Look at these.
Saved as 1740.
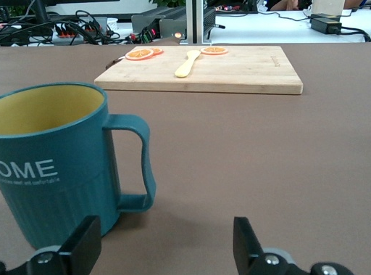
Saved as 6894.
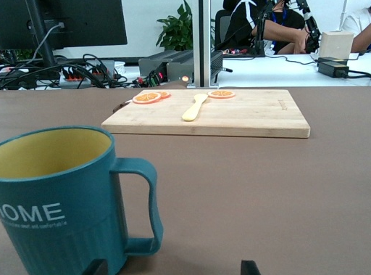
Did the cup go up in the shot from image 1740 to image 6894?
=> No.
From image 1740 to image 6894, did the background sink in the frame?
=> Yes.
